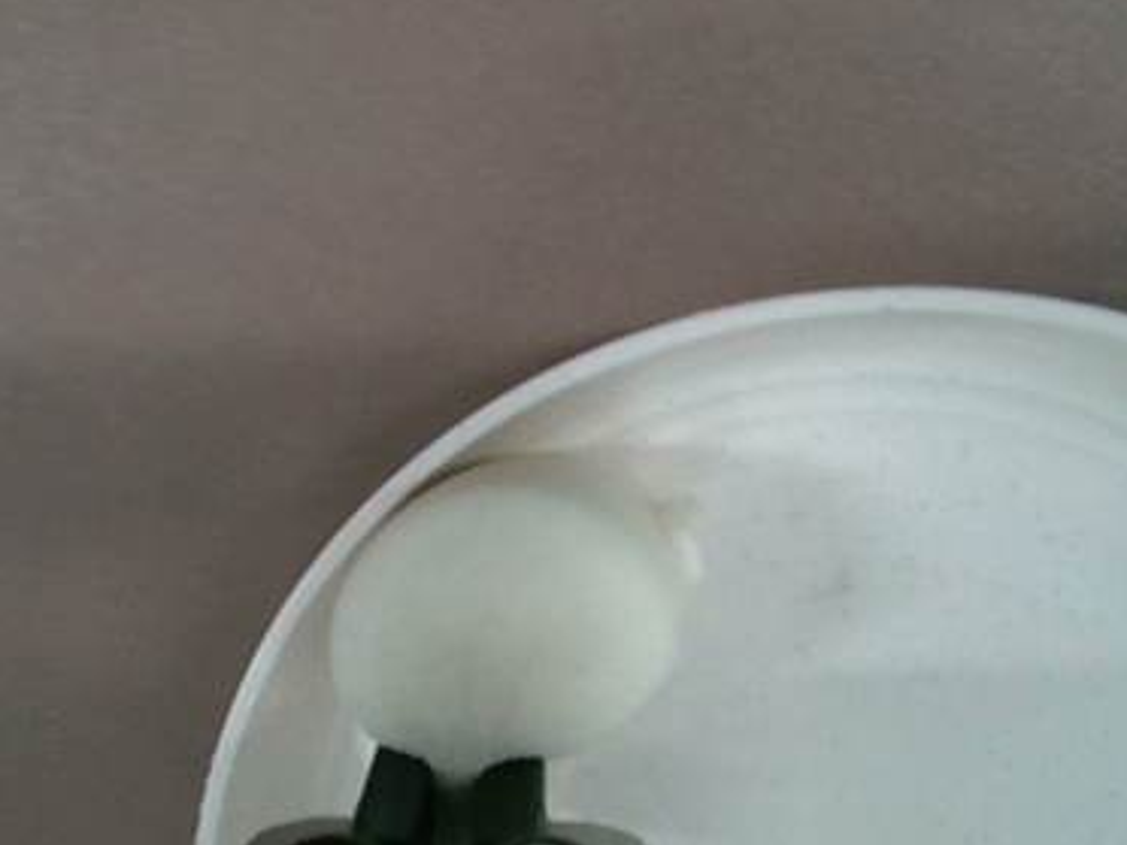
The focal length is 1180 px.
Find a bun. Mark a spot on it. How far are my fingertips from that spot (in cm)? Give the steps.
Where the fingertips would meet: pixel (462, 823), depth: about 16.4 cm
Bun: pixel (507, 616), depth: about 14.4 cm
Forward = object depth - fingertip depth = 14.4 - 16.4 = -2.0 cm
Right of the fingertips: about 0.7 cm
Down from the fingertips: about -3.3 cm
Total distance = sqrt(forward^2 + right^2 + down^2) = sqrt((-2.0)^2 + 0.7^2 + (-3.3)^2) = 3.9 cm
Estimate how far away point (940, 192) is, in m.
0.17
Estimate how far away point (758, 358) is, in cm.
16.0
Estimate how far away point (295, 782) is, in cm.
17.0
